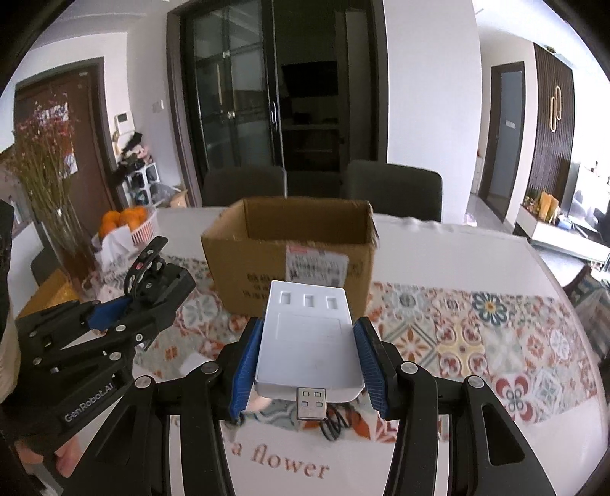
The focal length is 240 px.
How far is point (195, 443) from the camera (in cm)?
4.3
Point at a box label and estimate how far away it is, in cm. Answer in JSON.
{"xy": [317, 267], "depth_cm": 28.7}
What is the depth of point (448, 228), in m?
0.598
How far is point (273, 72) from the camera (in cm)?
116.3
